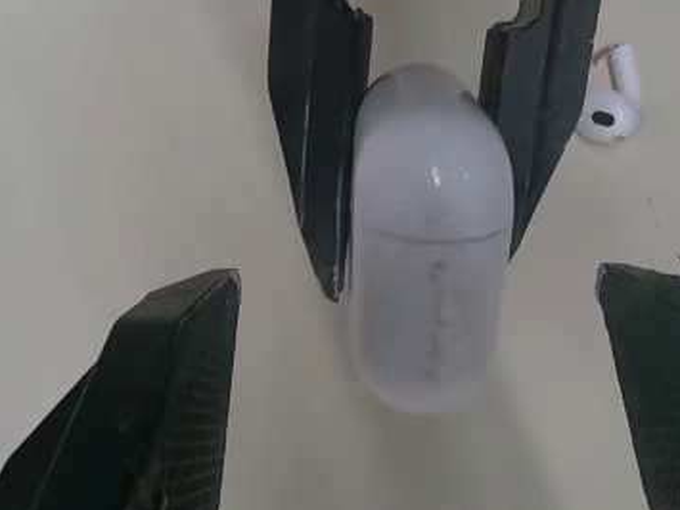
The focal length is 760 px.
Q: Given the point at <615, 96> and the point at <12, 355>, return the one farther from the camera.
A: the point at <12, 355>
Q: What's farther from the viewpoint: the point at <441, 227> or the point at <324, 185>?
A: the point at <324, 185>
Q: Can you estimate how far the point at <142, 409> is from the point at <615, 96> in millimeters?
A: 177 mm
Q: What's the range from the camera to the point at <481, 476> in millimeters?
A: 190 mm
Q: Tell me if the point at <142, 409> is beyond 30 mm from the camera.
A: yes
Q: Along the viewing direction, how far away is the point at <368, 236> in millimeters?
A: 92 mm
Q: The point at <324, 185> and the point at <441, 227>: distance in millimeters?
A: 38 mm
